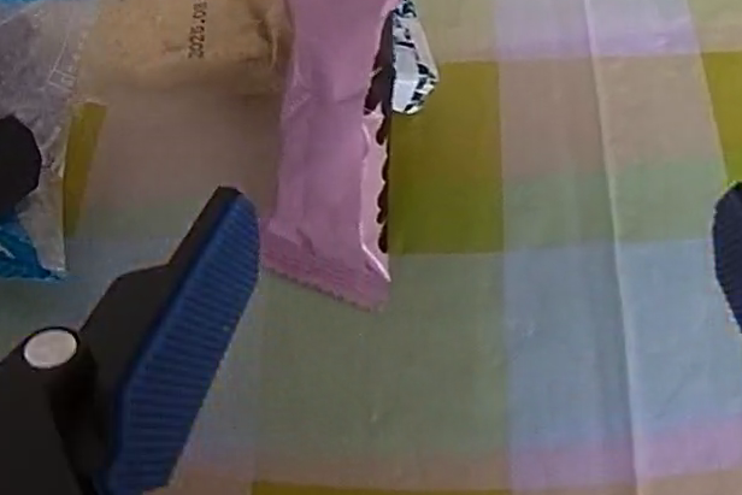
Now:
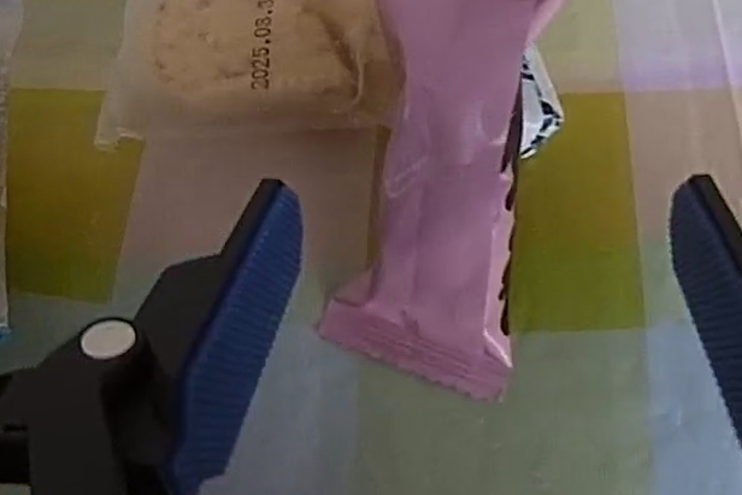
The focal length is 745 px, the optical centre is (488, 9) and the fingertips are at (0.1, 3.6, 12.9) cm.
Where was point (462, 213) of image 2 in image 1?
[337, 141]
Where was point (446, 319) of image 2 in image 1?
[330, 234]
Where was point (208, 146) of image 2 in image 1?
[158, 109]
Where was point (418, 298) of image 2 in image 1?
[308, 215]
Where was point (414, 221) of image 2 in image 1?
[302, 149]
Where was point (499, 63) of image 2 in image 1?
[365, 22]
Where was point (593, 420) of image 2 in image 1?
[458, 329]
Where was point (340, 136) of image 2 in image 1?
[261, 99]
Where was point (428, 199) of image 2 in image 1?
[311, 131]
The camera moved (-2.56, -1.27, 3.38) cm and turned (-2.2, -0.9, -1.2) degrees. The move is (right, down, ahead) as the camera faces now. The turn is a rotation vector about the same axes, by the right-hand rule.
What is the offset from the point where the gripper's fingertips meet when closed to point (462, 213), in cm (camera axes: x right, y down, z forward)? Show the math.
Same point in image 1: (337, 141)
Lens distortion: small
With the camera's turn undone = (337, 141) rotated by (2.2, 0.9, 1.2) degrees = (348, 108)
Shift in x = 348 - 462 = -114 px
Pixels from centre = 348 - 488 = -140 px
Depth = (focal length * move right - pixels from centre * move ahead) / shift = (745 * (-2.56) - (-140) * 3.38) / (-114) = (-1907.2 - (-473.2)) / (-114) = -1434 / (-114) = 12.6 cm
Right of the camera = (x - centre x) * depth / focal length = (462 - 488) * 12.6 / 745 = -0.4 cm
Down from the camera = (y - centre y) * depth / focal length = (213 - 9) * 12.6 / 745 = 3.5 cm
From the fingertips = (right, down, depth) - fingertips = (-0.4, 3.5, 12.6) - (0.1, 3.6, 12.9) = (-0.5, -0.1, -0.3) cm
Would the fingertips close on that exact spot? yes
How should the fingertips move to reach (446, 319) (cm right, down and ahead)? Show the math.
Same point in image 1: (330, 234)
Lens distortion: noticeable, but triangulation still works here
With the camera's turn undone = (330, 234) rotated by (2.2, 0.9, 1.2) degrees = (339, 199)
Shift in y = 199 - 319 = -120 px
Pixels from centre = 199 - 9 = 190 px
Depth = (focal length * move down - pixels from centre * move ahead) / shift = (745 * (-1.27) - 190 * 3.38) / (-120) = (-946.15 - 642.2) / (-120) = -1588.35 / (-120) = 13.2 cm
Right of the camera ≈ -0.8 cm
Down from the camera ≈ 5.9 cm
From the fingertips = (right, down, depth) - fingertips = (-0.8, 5.9, 13.2) - (0.1, 3.6, 12.9) = (-0.9, 2.3, 0.3) cm
Would the fingertips close on that exact spot? no
